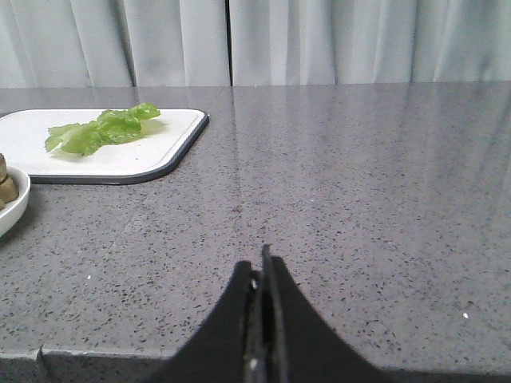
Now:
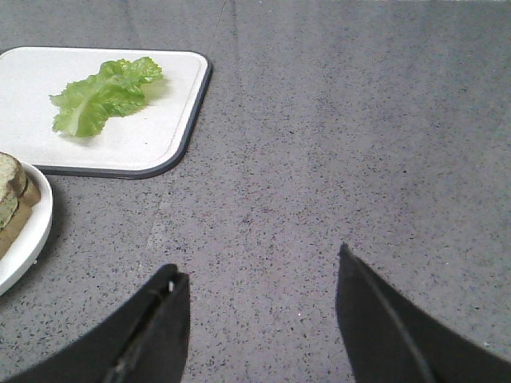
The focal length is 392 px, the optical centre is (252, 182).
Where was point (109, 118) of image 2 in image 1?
[103, 145]
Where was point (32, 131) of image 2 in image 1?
[24, 155]
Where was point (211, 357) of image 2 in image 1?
[187, 318]
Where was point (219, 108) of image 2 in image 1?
[213, 141]
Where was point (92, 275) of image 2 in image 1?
[57, 253]
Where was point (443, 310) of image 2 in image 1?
[467, 273]
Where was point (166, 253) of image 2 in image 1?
[145, 235]
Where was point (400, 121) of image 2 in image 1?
[392, 145]
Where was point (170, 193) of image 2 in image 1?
[156, 193]
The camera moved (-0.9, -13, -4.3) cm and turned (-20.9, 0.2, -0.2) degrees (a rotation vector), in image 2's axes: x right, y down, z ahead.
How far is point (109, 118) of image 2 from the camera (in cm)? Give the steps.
In image 1: (103, 145)
Lens distortion: small
With the camera's turn undone = (103, 145) rotated by (20.9, -0.2, 0.2) degrees = (85, -12)
Disparity in y = -12 - 118 = -130 px
Pixels from centre = -12 - 182 = -194 px
Depth = (focal length × move down - pixels from centre × move ahead) / disparity = (392 × (-13) - (-194) × (-4.3)) / (-130) = (-5096 - 834.2) / (-130) = -5930.2 / (-130) = 45.6 cm
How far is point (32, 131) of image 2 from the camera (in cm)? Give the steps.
In image 1: (24, 155)
Lens distortion: small
With the camera's turn undone = (24, 155) rotated by (20.9, -0.2, 0.2) degrees = (0, -1)
Disparity in y = -1 - 131 = -132 px
Pixels from centre = -1 - 182 = -183 px
Depth = (focal length × move down - pixels from centre × move ahead) / disparity = (392 × (-13) - (-183) × (-4.3)) / (-132) = (-5096 - 786.9) / (-132) = -5882.9 / (-132) = 44.6 cm
